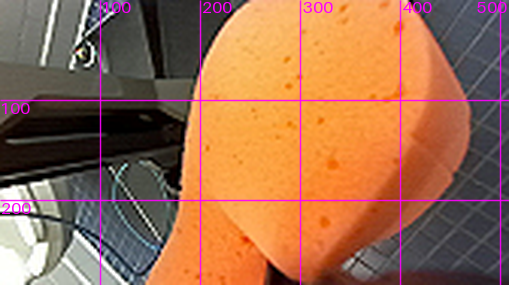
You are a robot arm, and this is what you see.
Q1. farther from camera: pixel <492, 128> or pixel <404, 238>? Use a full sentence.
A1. Comparing pixel <492, 128> with pixel <404, 238>, the object at greater depth is pixel <404, 238>.

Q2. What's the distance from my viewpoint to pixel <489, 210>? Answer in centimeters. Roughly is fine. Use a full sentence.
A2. In camera coordinates, pixel <489, 210> has a depth of 54cm.

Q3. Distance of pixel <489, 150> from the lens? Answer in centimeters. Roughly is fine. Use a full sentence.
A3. Relative to the camera, pixel <489, 150> sits at a depth of 52cm.

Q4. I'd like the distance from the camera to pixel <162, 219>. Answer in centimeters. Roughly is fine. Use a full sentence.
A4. The distance from the camera to pixel <162, 219> is 52cm.

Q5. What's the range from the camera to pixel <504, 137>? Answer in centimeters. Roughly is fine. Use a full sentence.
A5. From where the picture was taken, pixel <504, 137> is about 51cm away.

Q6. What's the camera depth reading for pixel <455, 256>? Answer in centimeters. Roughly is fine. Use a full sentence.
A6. The depth at pixel <455, 256> is 58cm.

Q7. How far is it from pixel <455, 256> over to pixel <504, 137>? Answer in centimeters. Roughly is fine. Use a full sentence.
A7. Pixel <455, 256> and pixel <504, 137> are 27cm apart.

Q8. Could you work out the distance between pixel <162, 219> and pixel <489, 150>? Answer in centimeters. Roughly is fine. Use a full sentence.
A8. Measured in 3D, the distance from pixel <162, 219> to pixel <489, 150> is 66cm.

